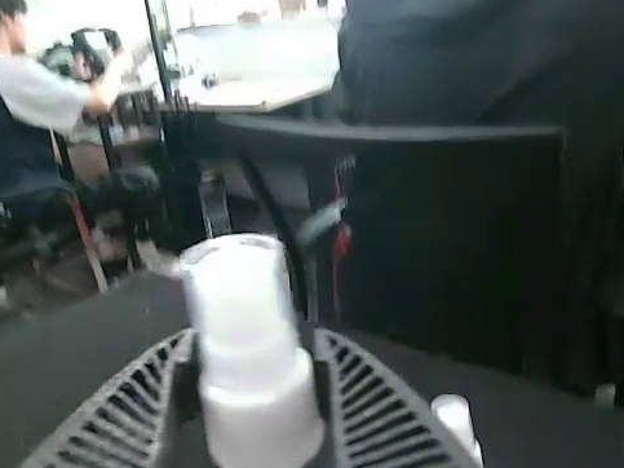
**Estimate how far from the lens the spot at column 82, row 207 is. Tell me briefly.**
About 6.3 ft from the camera.

**What distance separates the spot at column 405, row 362 from the camera? Answer in a sentence.**
The spot at column 405, row 362 sits about 1.7 ft away.

**Give the depth of the spot at column 30, row 188 relative to the camera. Answer in a sentence.**
I'd estimate 5.7 ft.

**How much is the distance from the spot at column 13, row 217 to the spot at column 208, row 79? Tell me briefly.**
Around 3.2 ft.

**closer one? the spot at column 17, row 14 / the spot at column 47, row 358
Tell me briefly.**
Closer: the spot at column 47, row 358

